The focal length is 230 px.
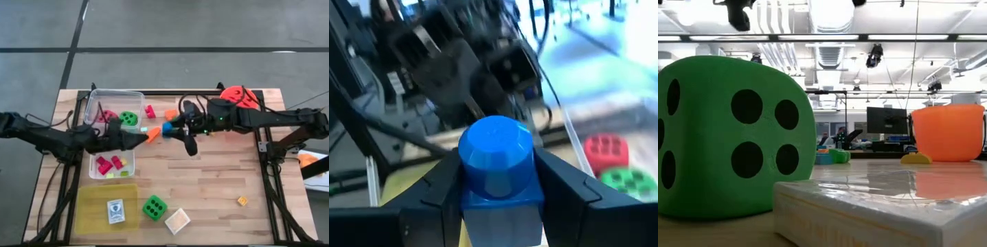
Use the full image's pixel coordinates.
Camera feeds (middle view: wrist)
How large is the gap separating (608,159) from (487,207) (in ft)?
1.417

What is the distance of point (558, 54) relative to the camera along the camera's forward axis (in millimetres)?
3451

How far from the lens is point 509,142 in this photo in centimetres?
7.8

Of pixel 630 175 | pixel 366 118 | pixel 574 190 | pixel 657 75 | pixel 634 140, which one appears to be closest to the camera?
pixel 574 190

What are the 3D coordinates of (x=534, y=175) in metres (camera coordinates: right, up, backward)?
(0.016, -0.020, -0.092)

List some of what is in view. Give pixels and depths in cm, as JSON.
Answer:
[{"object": "blue block", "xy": [496, 159], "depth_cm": 7.4}]

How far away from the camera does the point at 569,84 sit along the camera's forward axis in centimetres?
264.0

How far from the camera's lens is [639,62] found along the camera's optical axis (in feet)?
8.828

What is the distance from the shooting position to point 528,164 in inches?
3.20

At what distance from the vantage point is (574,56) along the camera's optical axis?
10.627 ft

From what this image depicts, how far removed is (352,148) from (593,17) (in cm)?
460.8

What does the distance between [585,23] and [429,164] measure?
456.3cm

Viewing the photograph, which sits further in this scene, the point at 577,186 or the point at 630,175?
the point at 630,175

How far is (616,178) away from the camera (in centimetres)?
41.5

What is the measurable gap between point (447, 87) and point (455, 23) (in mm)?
58

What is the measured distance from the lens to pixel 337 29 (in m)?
3.233

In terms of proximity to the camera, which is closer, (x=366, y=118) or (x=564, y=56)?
(x=366, y=118)

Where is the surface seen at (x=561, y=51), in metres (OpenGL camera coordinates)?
(1.011, 1.065, -3.494)
